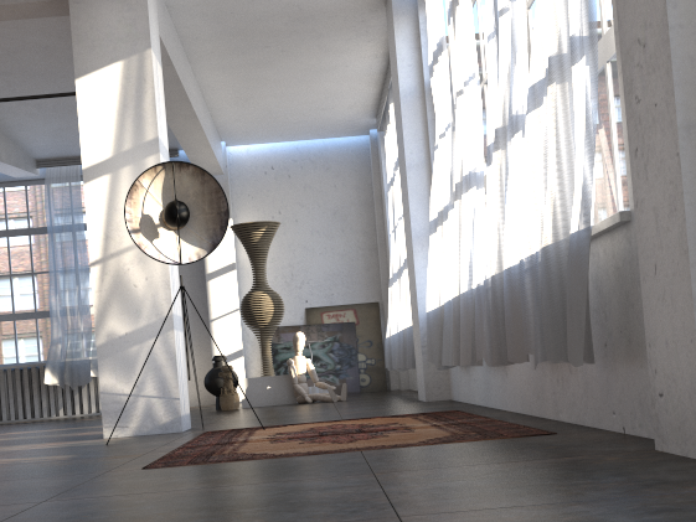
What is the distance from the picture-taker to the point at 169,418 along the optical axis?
8074 millimetres

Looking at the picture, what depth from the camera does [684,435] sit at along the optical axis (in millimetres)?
3342

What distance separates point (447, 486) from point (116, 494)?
122 cm

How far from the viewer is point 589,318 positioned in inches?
177

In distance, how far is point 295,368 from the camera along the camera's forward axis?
13427mm

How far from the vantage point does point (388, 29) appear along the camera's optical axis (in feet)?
36.5

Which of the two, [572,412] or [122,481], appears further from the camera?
[572,412]

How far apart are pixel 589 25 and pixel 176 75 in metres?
7.44

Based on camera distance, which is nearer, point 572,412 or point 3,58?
point 572,412

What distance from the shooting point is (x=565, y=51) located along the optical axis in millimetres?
4668

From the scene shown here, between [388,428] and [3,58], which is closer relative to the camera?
[388,428]

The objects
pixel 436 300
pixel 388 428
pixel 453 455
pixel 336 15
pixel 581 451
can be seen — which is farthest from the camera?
pixel 336 15

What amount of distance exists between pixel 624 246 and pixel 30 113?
11.3m

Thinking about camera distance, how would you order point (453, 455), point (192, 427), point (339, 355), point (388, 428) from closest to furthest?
point (453, 455) < point (388, 428) < point (192, 427) < point (339, 355)

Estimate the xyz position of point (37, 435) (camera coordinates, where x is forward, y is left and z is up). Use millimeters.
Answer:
(9789, 2805, -1580)

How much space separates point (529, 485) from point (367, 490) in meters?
0.48

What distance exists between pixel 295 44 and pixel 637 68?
8.96 m

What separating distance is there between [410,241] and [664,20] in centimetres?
730

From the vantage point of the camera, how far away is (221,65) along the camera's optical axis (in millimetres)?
12803

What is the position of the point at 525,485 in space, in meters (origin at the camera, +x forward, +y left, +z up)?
(2.93, -0.48, -0.60)

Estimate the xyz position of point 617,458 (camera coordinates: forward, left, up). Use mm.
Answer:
(3464, -855, -626)

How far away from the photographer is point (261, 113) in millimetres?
15252

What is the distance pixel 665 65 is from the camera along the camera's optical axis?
333 centimetres
